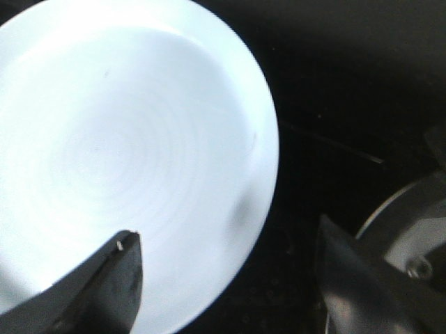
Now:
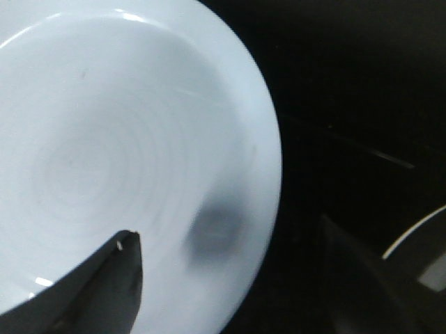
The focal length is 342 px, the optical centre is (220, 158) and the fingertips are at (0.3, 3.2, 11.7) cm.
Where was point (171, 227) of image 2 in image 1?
[182, 207]
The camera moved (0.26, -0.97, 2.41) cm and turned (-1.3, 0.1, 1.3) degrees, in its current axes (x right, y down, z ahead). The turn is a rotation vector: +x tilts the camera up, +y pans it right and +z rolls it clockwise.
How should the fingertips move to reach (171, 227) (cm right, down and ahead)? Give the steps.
Same point in image 1: (182, 207)
Lens distortion: small
Without the rotation = (182, 207) rotated by (1.3, -0.1, -1.3) degrees = (183, 200)
Shift in y = 200 − 227 = -27 px
Pixels from centre = 200 − 158 = 42 px
Depth = (focal length × move down − pixels from centre × move ahead) / shift = (342 × (-0.97) − 42 × 2.41) / (-27) = (-331.74 − 101.22) / (-27) = -432.96 / (-27) = 16.0 cm
Right of the camera = (x − centre x) × depth / focal length = (171 − 220) × 16.0 / 342 = -2.3 cm
Down from the camera = (y − centre y) × depth / focal length = (227 − 158) × 16.0 / 342 = 3.2 cm
Offset = (right, down, depth) − fingertips = (-2.3, 3.2, 16.0) − (0.3, 3.2, 11.7) = (-2.6, 0.0, 4.3) cm
Would closing now pinch that exact spot? no
